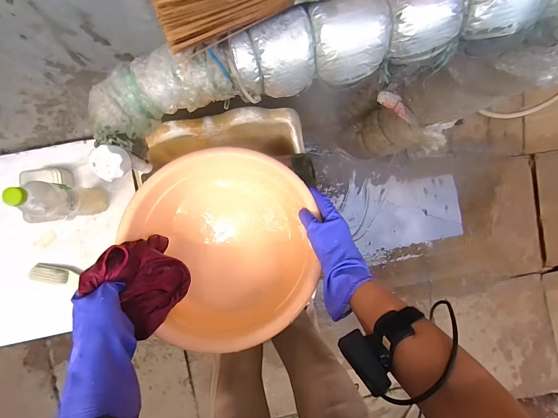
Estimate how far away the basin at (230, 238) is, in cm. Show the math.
Edge pixels: (217, 148), (217, 353)
Physical size: about 42.3 cm
Size in the image = 353 - 148 = 205 px
Focal length: about 280 px
Depth = focal length * physical size / size in the image = 280 * 42.3 / 205 = 57.8 cm
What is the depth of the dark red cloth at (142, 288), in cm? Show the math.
Edge pixels: (73, 299), (190, 273)
Physical size: about 20.1 cm
Size in the image = sqrt((190 - 73)^2 + (299 - 273)^2) = 120 px
Depth = focal length * physical size / size in the image = 280 * 20.1 / 120 = 46.9 cm
